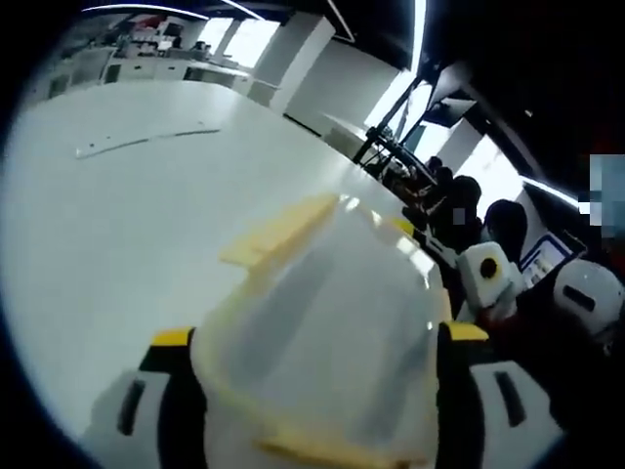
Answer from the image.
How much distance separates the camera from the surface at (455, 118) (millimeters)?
Depth: 995 mm.
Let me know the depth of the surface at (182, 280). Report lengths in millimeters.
Somewhere near 129 mm.
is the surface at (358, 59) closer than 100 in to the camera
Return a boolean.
False
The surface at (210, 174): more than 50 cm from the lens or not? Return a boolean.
False
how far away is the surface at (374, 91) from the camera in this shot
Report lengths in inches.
142.5 in from the camera.
